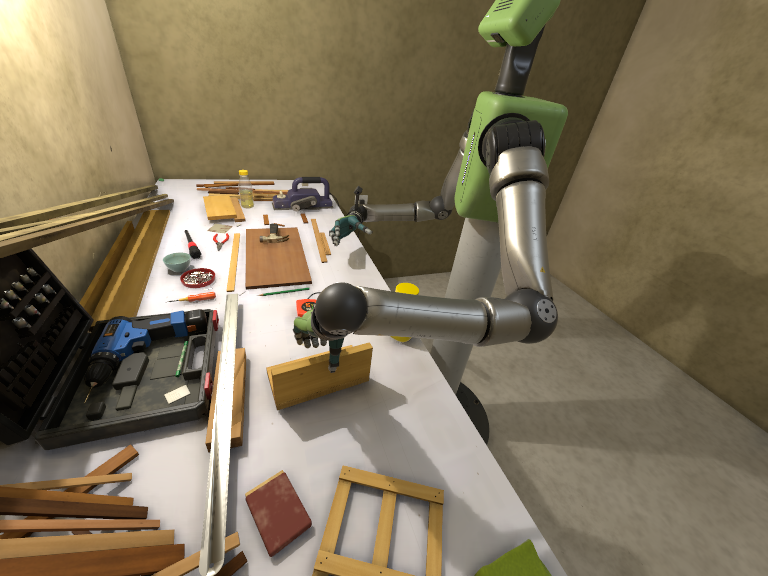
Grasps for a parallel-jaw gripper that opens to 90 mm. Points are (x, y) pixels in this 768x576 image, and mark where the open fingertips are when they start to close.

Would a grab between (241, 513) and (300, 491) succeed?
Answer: Yes

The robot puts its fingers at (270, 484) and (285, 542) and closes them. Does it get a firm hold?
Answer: No

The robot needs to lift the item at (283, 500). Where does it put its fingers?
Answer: [[248, 532], [303, 493]]

